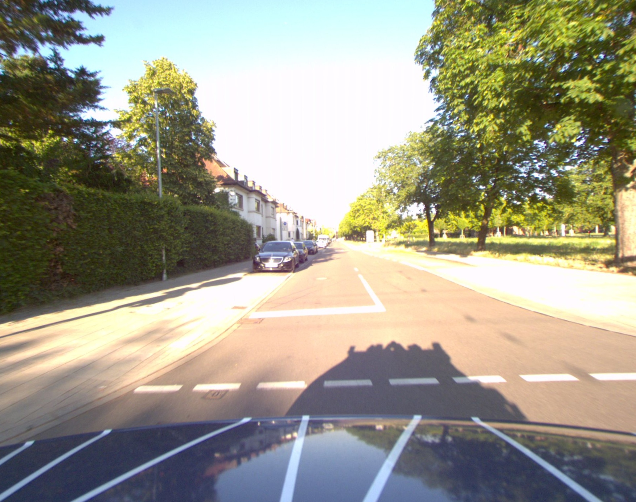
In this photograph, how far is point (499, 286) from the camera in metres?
9.46

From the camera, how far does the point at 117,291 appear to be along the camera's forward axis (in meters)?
9.66

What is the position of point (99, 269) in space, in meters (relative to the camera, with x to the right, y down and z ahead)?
(-5.92, 0.51, 8.72)

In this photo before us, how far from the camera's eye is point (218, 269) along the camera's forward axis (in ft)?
57.9

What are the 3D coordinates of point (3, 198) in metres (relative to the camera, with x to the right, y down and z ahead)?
(-5.90, -0.99, 5.96)

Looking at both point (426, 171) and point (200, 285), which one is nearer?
point (200, 285)

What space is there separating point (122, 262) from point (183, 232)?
4068mm

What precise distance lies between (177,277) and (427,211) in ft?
77.0

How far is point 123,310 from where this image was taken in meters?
7.62

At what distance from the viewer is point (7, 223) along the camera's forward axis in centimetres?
599

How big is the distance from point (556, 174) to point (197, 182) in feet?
63.8

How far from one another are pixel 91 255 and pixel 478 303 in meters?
9.49

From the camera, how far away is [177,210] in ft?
41.8

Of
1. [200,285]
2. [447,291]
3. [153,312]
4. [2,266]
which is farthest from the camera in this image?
[200,285]

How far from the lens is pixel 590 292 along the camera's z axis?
7.94m

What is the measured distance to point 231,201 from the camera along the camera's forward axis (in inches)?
1231

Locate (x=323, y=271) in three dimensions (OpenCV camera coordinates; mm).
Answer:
(260, 989, 16156)

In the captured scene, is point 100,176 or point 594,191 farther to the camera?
point 594,191

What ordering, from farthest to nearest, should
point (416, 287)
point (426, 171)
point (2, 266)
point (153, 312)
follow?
1. point (426, 171)
2. point (416, 287)
3. point (153, 312)
4. point (2, 266)

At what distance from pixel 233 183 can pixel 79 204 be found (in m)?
23.7

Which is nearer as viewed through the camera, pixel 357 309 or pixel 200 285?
pixel 357 309

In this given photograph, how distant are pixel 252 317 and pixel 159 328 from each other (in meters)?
2.01

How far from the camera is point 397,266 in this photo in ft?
53.8
